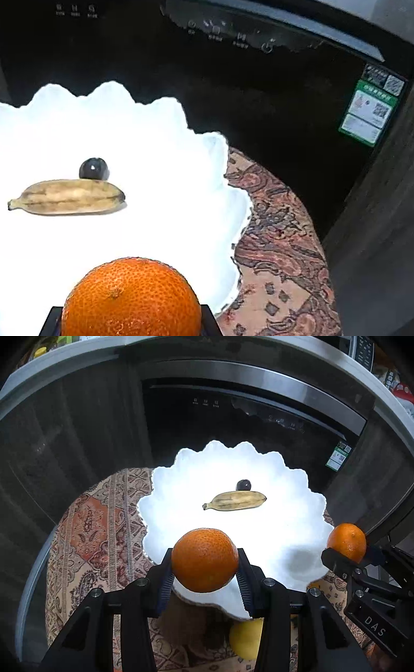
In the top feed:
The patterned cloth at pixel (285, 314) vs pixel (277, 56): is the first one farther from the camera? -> no
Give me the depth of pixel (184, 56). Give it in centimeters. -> 37.3 centimeters.
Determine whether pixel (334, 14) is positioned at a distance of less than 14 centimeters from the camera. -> no
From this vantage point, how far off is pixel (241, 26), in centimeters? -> Close to 32.3 centimeters.
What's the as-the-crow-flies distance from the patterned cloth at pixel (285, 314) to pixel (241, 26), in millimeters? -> Roughly 273 millimeters in a straight line.
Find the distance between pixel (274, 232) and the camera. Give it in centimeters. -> Depth: 28.9 centimeters.
